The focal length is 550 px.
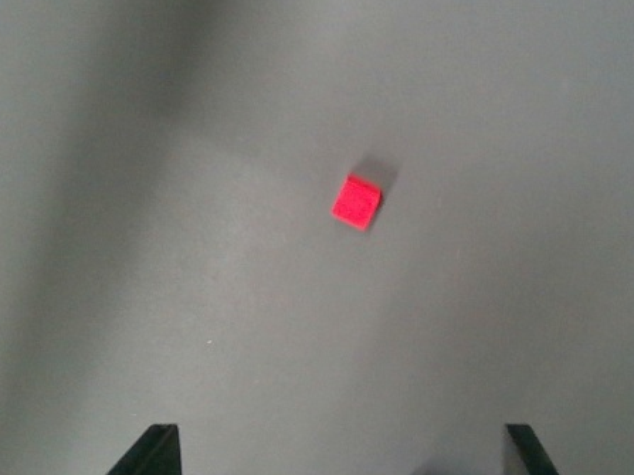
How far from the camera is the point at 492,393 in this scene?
597 mm

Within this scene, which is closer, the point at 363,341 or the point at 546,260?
the point at 546,260

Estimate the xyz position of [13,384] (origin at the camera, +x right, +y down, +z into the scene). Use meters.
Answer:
(-0.362, 0.177, 0.683)

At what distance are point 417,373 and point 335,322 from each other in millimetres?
110

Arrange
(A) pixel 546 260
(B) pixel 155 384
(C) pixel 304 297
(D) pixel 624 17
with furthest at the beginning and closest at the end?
(B) pixel 155 384 → (C) pixel 304 297 → (A) pixel 546 260 → (D) pixel 624 17

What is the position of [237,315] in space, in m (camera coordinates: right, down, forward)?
(-0.086, 0.086, 0.612)

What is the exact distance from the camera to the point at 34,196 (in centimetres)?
60.0

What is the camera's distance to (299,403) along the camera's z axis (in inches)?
25.06

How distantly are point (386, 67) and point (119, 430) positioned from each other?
0.529 metres

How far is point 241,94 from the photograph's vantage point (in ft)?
1.762

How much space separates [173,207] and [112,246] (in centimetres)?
8.4

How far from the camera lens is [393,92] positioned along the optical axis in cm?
51.5

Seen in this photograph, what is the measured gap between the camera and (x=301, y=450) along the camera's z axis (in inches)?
25.84

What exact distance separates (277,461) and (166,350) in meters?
0.191

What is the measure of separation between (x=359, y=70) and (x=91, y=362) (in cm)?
45.1

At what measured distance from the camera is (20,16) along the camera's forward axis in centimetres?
54.1

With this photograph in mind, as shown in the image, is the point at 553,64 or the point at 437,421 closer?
the point at 553,64

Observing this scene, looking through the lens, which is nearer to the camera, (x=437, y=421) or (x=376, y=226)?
(x=376, y=226)

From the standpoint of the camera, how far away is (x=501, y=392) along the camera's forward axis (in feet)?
1.951

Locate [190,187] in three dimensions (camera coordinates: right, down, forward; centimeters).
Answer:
(-12.7, -5.0, 57.5)

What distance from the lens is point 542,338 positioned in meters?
0.568

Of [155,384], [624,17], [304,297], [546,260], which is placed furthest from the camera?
[155,384]

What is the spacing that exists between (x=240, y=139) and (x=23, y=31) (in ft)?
0.734
